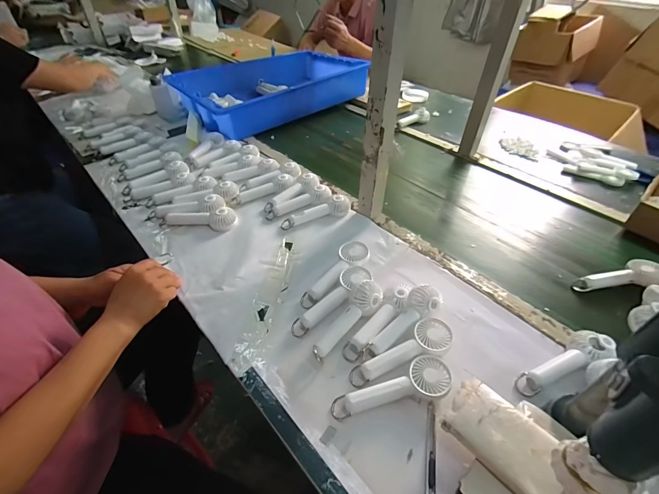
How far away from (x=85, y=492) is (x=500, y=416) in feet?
1.87

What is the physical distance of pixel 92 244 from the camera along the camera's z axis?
106.8 cm

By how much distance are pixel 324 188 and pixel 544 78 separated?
228.8cm

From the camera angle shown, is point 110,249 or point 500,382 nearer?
point 500,382

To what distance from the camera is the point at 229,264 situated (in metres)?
0.63

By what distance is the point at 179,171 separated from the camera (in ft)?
2.86

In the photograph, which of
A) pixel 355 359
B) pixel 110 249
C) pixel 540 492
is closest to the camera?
pixel 540 492

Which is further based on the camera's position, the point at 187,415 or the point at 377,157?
the point at 187,415

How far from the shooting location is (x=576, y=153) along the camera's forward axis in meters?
0.99

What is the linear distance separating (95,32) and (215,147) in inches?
64.11

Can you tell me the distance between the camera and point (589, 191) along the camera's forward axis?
86.4 cm

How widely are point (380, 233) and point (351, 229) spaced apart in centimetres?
6.3

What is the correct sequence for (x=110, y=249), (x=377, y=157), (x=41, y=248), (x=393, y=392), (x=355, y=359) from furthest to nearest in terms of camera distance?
(x=110, y=249)
(x=41, y=248)
(x=377, y=157)
(x=355, y=359)
(x=393, y=392)

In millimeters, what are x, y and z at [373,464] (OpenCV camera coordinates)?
(53, 265, 406)

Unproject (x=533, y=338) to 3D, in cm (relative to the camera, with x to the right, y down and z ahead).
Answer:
(32.5, 14.5, 53.2)

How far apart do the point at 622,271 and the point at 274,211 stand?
0.69 metres

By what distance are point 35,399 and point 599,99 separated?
81.64 inches

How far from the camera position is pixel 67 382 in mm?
407

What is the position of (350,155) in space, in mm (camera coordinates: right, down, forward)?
(61, -270, 985)

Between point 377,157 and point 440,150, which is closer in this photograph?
point 377,157

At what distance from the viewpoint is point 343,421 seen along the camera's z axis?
0.44 m

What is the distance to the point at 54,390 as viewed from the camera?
0.39 m

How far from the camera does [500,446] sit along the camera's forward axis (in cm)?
37.1
